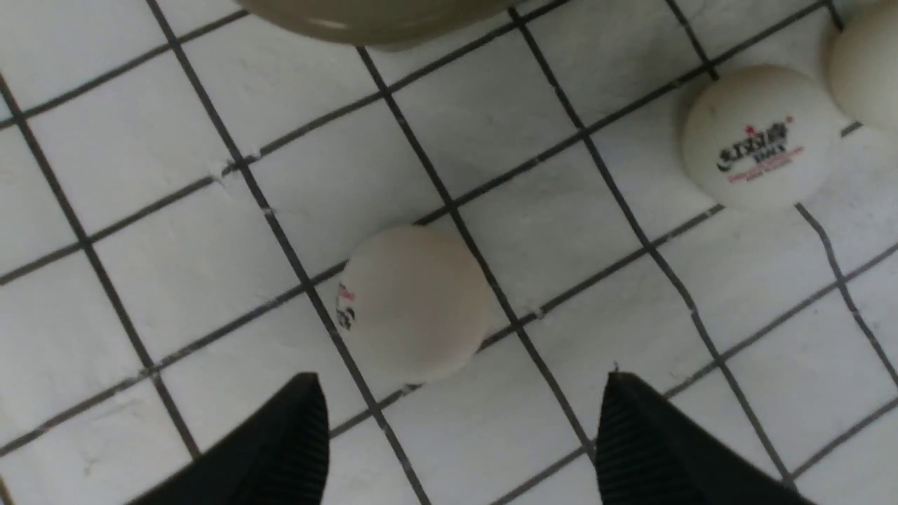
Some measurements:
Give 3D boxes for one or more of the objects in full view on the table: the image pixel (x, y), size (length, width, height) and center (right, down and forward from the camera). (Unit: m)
white ping pong ball: [414, 303]; [0.039, 0.037, 0.034]; [-0.009, 0.014, 0.167] m
white ping pong ball: [761, 138]; [0.037, 0.031, 0.038]; [0.084, -0.030, 0.181] m

